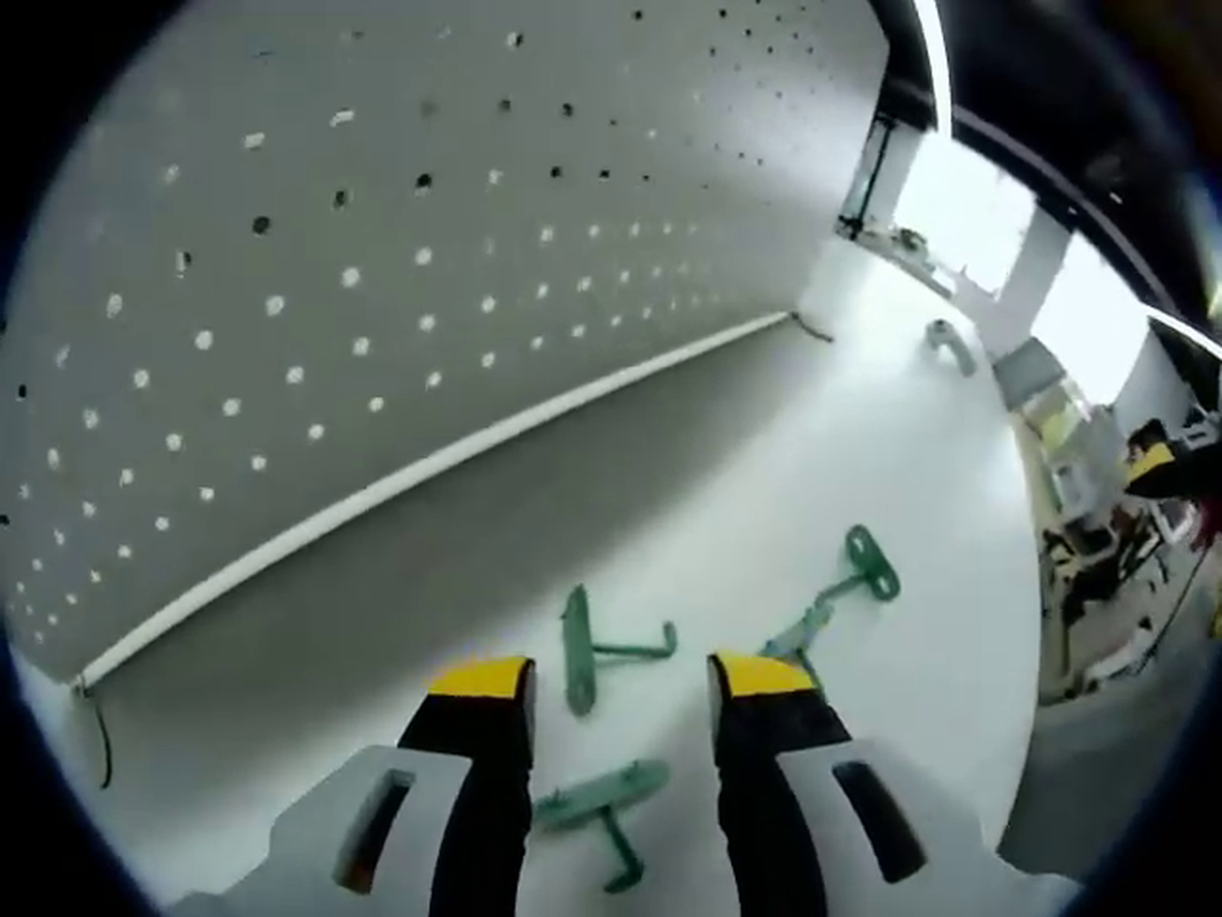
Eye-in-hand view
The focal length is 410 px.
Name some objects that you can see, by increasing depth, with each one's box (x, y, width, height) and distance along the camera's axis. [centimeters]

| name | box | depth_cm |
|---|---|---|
| green metal hook | [533, 758, 137, 136] | 8.6 |
| green metal hook | [561, 585, 117, 131] | 13.4 |

